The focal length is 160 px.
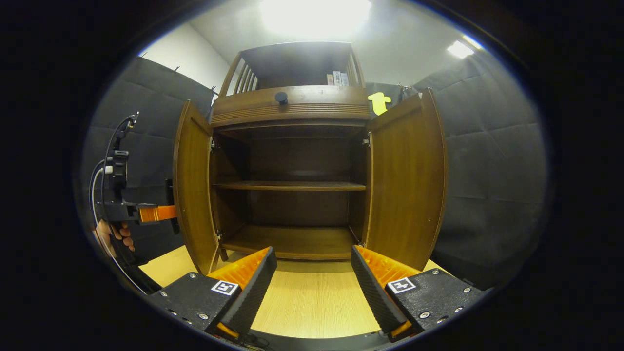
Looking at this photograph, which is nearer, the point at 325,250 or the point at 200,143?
the point at 200,143

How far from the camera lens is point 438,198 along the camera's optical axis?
0.606 feet

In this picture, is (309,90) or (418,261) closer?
(418,261)

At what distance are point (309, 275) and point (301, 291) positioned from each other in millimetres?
106

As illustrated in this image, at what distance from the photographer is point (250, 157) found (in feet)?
2.594

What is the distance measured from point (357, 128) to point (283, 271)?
66.1 cm

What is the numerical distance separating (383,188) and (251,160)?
67.7cm

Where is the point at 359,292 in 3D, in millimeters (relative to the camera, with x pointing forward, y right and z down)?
(365, 150, 414)

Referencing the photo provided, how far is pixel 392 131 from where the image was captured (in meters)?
0.322

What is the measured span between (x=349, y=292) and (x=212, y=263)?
1.524 ft

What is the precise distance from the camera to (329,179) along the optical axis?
2.606 feet

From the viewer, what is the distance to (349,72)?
62.1 centimetres

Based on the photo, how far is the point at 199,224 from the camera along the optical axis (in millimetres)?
352

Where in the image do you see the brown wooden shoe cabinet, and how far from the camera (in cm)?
[292, 109], 44.3 cm

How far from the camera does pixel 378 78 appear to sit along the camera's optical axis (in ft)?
3.690

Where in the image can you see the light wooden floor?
[312,302]

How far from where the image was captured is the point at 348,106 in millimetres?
442

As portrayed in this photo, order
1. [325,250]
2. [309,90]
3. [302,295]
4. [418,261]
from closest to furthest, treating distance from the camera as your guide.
[418,261]
[302,295]
[309,90]
[325,250]

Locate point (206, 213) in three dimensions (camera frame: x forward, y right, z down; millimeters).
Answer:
(419, -349, 129)
